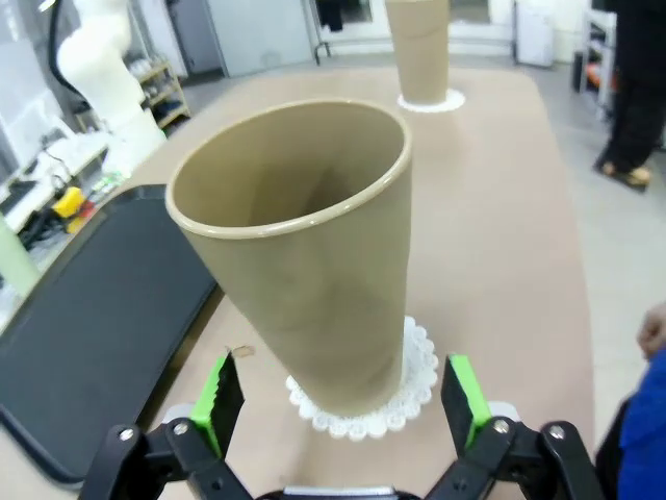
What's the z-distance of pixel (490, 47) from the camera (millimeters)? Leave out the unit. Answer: 3109
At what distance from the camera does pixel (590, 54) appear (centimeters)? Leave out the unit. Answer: 211.4
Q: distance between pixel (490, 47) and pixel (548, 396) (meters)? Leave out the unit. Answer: 3.888
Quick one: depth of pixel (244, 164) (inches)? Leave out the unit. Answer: 6.0
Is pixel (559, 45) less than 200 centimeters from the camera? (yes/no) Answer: no
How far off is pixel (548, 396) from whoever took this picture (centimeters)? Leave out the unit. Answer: 19.3
